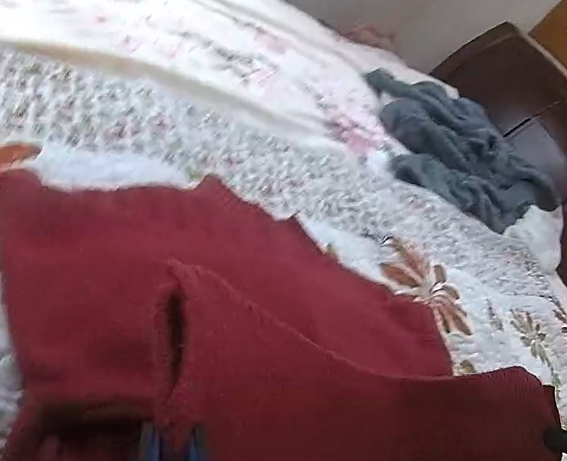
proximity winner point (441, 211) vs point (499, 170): point (441, 211)
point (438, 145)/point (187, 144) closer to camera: point (187, 144)
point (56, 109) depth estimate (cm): 40.3
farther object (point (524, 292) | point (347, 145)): point (524, 292)
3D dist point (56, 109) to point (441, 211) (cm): 68.6
